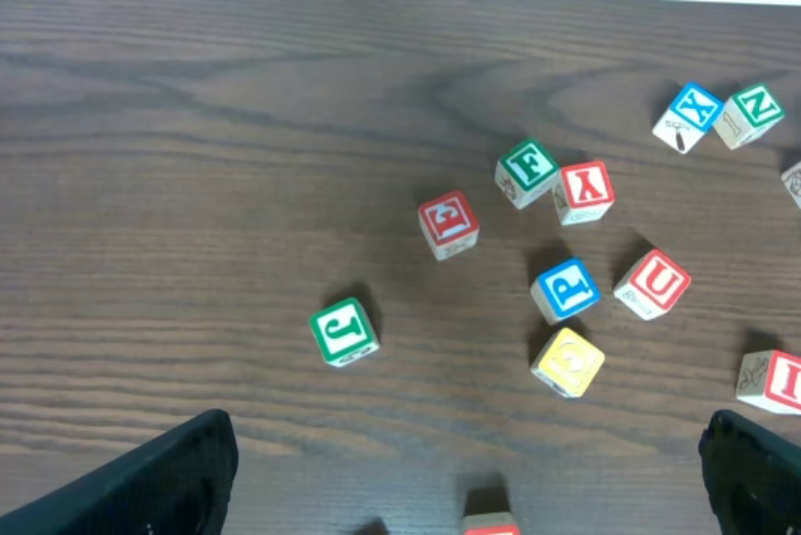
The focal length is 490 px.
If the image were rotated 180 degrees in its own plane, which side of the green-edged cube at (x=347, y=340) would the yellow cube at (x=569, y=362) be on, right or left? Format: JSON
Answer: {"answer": "left"}
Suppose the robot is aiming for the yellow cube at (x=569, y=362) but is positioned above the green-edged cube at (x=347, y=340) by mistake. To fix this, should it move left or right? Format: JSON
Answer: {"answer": "right"}
